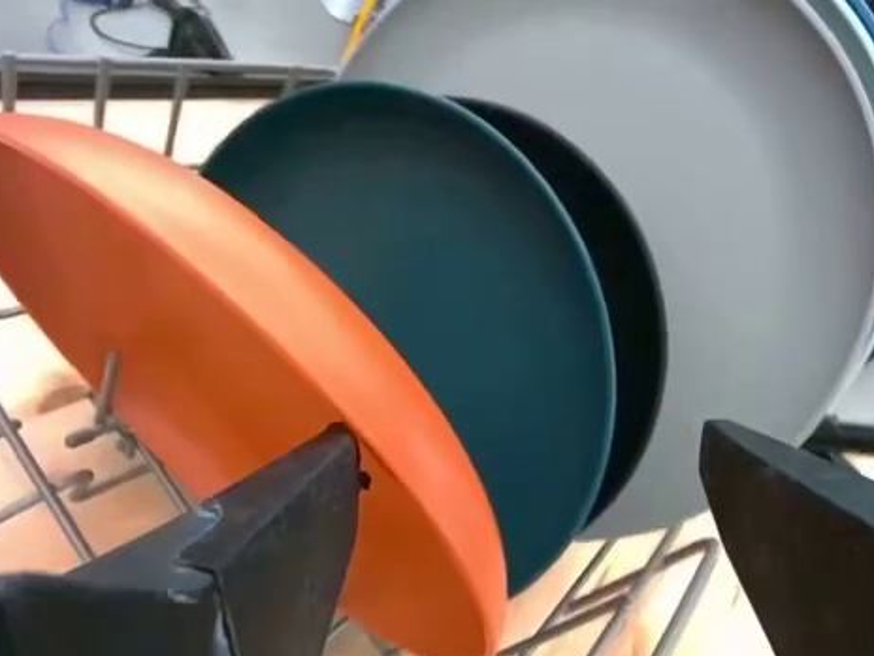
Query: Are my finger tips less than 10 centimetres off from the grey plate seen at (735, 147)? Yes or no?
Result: No
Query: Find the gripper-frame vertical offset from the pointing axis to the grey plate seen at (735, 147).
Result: Up 4.7 centimetres
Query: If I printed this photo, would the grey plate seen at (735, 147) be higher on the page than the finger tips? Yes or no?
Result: Yes
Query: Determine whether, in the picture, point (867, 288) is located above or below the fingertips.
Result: Above
